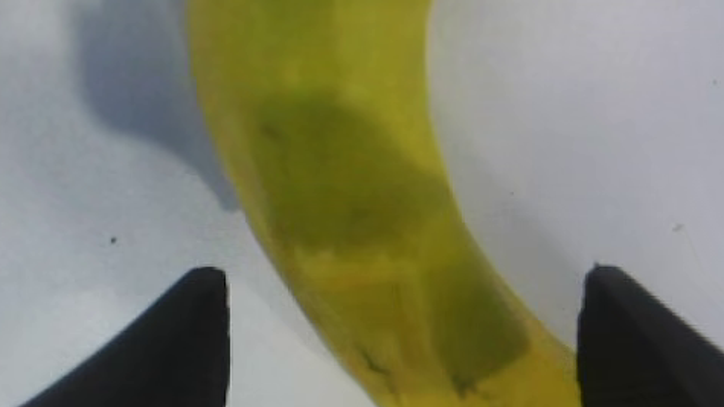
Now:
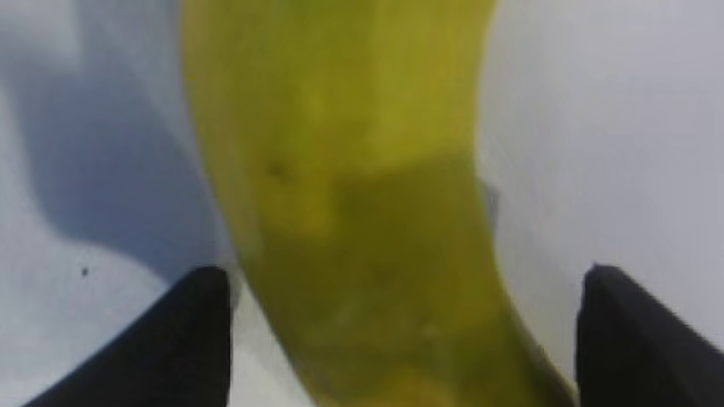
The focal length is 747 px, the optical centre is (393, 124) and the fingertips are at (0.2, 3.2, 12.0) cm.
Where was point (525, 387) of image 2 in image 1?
[487, 305]
